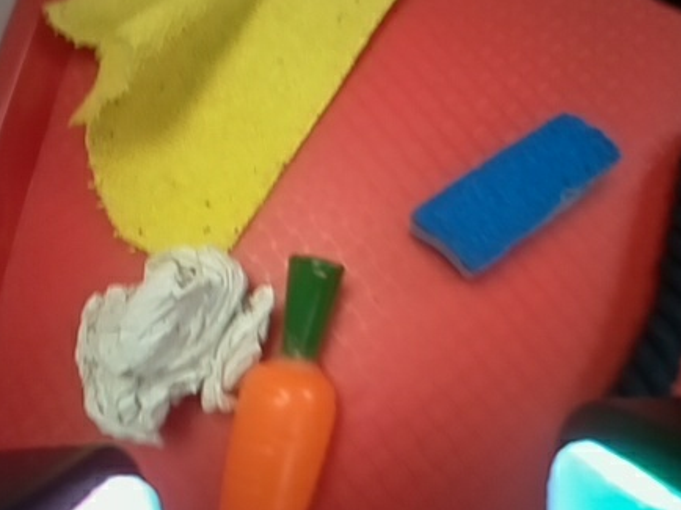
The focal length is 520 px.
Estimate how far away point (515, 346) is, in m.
0.18
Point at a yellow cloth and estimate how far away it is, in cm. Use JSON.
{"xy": [229, 36], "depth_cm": 19.2}
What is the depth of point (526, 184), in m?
0.17
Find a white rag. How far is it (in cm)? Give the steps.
Location: (176, 335)
Edges: (83, 382), (273, 296)
Size in pixels = sqrt((273 - 83)**2 + (382 - 296)**2) = 209 px
Actual size ~ 5.9 cm
Distance = focal length * actual size / size in pixels = 520 * 5.9 / 209 = 14.7 cm
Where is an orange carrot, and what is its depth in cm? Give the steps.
Location: (284, 416)
Edges: (229, 441), (323, 459)
Size in pixels = sqrt((323 - 229)**2 + (459 - 441)**2) = 96 px
Actual size ~ 2.8 cm
Distance = focal length * actual size / size in pixels = 520 * 2.8 / 96 = 15.2 cm
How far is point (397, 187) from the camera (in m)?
0.19
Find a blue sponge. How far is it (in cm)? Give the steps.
Location: (507, 196)
Edges: (440, 248), (592, 127)
Size in pixels = sqrt((592 - 440)**2 + (248 - 127)**2) = 194 px
Actual size ~ 6.8 cm
Distance = focal length * actual size / size in pixels = 520 * 6.8 / 194 = 18.2 cm
